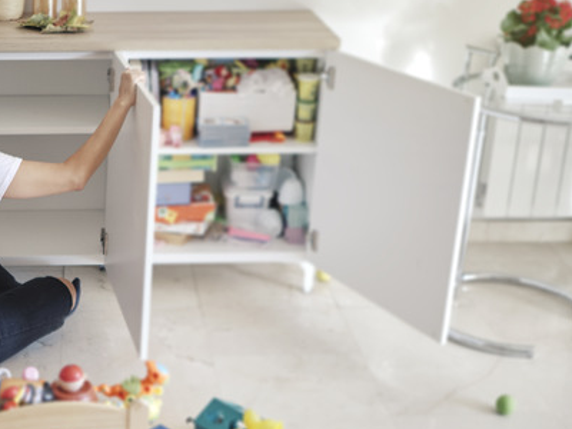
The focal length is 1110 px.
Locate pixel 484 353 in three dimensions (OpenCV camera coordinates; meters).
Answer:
(0.49, 0.35, 2.83)

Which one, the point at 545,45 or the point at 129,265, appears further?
the point at 545,45

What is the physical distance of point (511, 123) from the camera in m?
3.39

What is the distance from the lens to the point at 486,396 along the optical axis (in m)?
2.61

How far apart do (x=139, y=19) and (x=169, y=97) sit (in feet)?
0.86

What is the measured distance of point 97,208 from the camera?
10.5 ft

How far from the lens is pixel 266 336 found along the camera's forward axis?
281 cm

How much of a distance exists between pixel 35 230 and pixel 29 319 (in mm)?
492

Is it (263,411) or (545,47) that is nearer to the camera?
(263,411)

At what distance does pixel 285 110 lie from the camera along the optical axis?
9.63 feet

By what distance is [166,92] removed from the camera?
2.88 m

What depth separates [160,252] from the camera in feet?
9.60

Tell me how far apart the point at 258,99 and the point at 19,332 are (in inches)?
34.7

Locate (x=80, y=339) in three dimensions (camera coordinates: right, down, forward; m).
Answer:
(-0.50, 0.31, 2.68)

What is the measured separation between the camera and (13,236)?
2936mm

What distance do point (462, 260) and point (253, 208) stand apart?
62cm

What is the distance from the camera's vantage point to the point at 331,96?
2812 millimetres

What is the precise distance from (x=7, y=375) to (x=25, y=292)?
1.74ft

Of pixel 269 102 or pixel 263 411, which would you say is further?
pixel 269 102

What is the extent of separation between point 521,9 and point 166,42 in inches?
37.9

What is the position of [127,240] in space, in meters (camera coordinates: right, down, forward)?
(-0.36, 0.06, 2.51)
